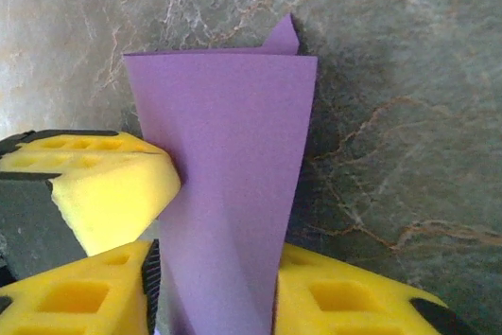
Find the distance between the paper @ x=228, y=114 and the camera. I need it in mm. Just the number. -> 101
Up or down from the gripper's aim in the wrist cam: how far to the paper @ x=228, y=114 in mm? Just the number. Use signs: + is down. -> -29
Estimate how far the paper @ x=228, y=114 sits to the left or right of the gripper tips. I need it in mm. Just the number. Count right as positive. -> 5
